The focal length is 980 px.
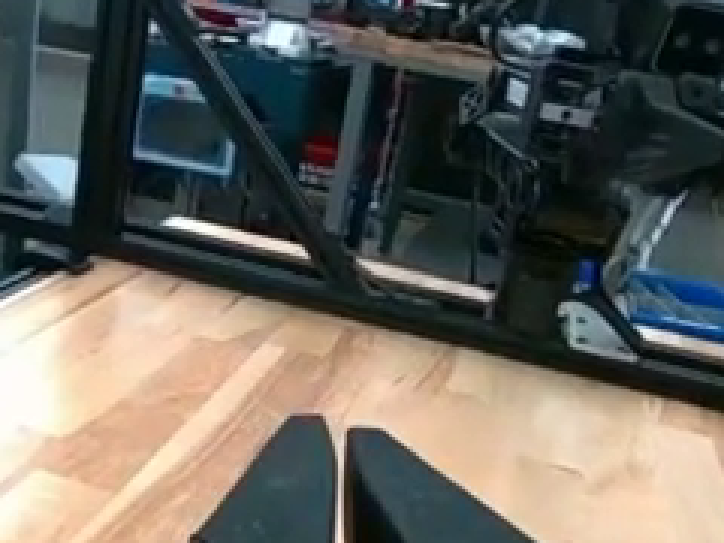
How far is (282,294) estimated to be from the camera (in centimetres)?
67.9

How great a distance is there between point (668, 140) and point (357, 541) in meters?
0.506

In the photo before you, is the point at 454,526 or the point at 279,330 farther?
the point at 279,330

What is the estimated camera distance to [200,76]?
65.7 centimetres

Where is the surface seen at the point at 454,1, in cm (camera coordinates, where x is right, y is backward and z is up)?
(23.6, -268.1, 72.2)

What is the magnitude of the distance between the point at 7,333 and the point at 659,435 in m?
0.387

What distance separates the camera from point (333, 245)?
67.7 centimetres

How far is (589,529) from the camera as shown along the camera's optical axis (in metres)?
0.476

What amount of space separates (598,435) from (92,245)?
1.210 ft

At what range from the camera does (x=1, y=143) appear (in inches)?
52.12

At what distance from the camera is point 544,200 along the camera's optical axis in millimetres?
622

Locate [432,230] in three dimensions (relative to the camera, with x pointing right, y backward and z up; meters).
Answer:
(0.159, -2.368, 0.095)

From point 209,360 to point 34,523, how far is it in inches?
7.77

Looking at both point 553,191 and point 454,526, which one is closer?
point 454,526

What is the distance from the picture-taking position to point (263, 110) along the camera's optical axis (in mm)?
1875

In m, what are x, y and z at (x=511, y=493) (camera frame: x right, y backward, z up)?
(0.072, -0.492, -0.110)

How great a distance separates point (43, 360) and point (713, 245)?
2861 millimetres

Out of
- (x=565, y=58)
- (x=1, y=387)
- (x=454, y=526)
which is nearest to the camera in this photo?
(x=454, y=526)

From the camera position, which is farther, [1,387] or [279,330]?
[279,330]

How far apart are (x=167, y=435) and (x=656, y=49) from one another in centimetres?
36.2

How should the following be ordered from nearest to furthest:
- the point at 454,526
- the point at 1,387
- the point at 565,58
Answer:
the point at 454,526
the point at 1,387
the point at 565,58

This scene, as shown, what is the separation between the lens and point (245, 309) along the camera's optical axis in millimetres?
659

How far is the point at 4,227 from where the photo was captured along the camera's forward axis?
0.698 metres
